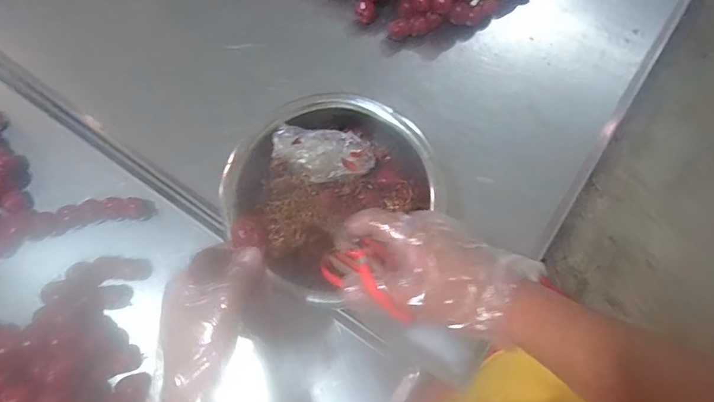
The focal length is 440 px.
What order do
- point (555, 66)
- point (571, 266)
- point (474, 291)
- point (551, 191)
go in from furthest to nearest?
point (571, 266)
point (555, 66)
point (551, 191)
point (474, 291)

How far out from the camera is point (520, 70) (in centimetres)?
79.6

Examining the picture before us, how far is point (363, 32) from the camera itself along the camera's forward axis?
0.804 metres

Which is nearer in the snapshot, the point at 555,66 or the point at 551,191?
the point at 551,191

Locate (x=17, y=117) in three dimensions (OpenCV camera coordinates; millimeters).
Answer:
(-561, -137, 715)

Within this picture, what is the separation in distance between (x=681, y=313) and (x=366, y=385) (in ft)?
4.453

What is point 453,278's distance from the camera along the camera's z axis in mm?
390

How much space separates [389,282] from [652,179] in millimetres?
1698

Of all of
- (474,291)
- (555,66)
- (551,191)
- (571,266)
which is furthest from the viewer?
(571,266)

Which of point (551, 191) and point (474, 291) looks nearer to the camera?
point (474, 291)

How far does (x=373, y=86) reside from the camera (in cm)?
77.0

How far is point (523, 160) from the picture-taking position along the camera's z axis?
29.37 inches

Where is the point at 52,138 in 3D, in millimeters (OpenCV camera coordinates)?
(-493, -102, 702)

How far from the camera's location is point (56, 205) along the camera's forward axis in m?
0.648

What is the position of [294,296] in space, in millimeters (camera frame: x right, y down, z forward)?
(-81, 123, 566)

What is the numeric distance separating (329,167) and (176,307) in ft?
0.871

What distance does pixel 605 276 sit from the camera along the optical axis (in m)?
1.469

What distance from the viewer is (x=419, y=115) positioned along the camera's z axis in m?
0.765

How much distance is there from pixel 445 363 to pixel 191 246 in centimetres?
39.8

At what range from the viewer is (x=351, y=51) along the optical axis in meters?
0.791

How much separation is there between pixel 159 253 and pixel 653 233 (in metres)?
1.566

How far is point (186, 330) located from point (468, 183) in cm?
51.1

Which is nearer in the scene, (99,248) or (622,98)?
(99,248)
